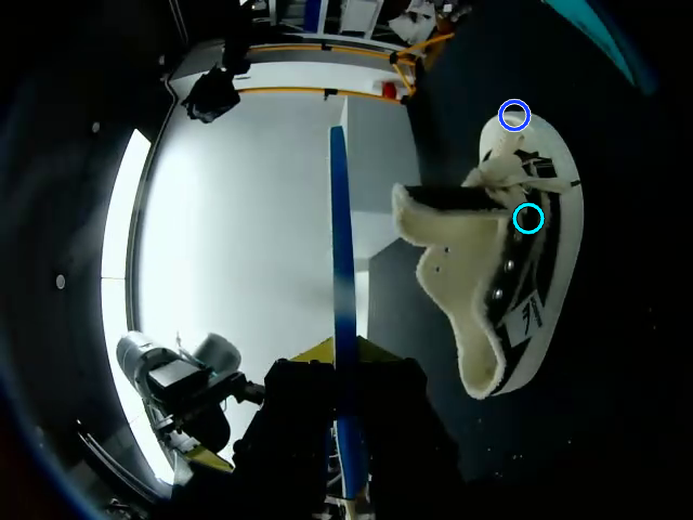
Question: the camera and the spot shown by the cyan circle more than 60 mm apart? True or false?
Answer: True

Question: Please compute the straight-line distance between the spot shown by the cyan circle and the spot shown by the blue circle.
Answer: Around 90 mm, point to point.

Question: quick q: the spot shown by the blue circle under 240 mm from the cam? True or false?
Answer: True

